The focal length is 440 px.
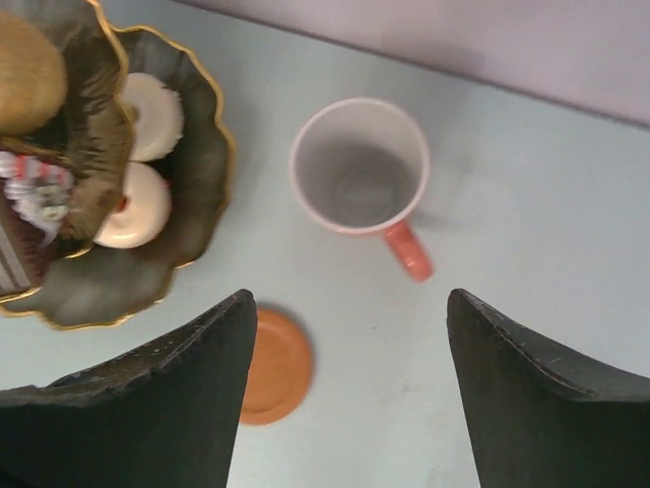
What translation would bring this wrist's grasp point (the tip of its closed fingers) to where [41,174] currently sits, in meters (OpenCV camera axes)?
(-0.154, -0.054, 0.083)

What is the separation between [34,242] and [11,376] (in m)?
0.217

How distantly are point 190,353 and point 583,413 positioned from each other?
74 millimetres

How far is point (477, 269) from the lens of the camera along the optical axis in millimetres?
338

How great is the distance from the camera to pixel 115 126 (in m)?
0.243

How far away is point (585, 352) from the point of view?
0.320 m

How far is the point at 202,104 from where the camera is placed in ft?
1.148

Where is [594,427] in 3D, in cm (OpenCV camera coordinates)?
(3.6, 2.5, 5.6)

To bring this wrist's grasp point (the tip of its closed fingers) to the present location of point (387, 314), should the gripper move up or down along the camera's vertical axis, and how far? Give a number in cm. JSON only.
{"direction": "down", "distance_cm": 3.8}

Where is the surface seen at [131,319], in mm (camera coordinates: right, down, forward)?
(-159, 63, 370)

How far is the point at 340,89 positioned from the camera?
1.213ft

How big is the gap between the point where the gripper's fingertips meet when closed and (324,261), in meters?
0.206

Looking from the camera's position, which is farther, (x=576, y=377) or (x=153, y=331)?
(x=153, y=331)

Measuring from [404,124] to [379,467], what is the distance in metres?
0.252

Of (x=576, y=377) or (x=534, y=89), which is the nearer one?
(x=576, y=377)

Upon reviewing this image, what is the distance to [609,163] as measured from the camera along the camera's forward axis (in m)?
0.333

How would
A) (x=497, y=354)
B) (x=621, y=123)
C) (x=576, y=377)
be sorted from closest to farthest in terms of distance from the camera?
(x=576, y=377)
(x=497, y=354)
(x=621, y=123)

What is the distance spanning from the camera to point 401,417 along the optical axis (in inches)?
13.10

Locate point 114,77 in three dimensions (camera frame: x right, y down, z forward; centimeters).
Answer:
(-11.4, -9.0, 24.3)

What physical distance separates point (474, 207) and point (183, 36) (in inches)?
11.61

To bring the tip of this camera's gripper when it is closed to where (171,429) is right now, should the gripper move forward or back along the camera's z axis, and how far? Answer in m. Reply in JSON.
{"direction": "back", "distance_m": 0.065}

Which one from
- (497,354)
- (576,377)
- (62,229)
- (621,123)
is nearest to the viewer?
(576,377)

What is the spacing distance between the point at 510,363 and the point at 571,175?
306mm

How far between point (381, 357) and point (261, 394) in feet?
0.324

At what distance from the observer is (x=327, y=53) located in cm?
37.5

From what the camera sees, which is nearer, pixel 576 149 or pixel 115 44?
pixel 115 44

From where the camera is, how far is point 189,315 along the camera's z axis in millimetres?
365
